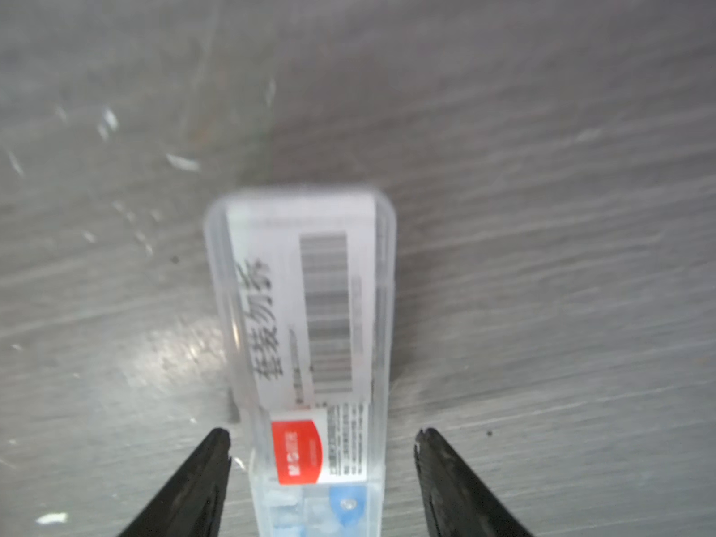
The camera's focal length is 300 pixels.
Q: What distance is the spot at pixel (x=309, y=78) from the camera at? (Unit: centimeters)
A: 6.5
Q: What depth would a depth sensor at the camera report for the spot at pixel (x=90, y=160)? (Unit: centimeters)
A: 6.5
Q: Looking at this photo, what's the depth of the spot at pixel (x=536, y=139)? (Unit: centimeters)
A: 7.5
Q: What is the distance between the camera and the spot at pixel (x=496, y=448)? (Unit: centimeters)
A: 11.3
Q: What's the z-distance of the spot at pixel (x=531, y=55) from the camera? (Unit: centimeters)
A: 6.8
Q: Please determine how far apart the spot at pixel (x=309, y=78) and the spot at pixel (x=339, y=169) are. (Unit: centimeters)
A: 1.9
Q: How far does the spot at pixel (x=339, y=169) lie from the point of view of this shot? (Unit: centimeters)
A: 7.2
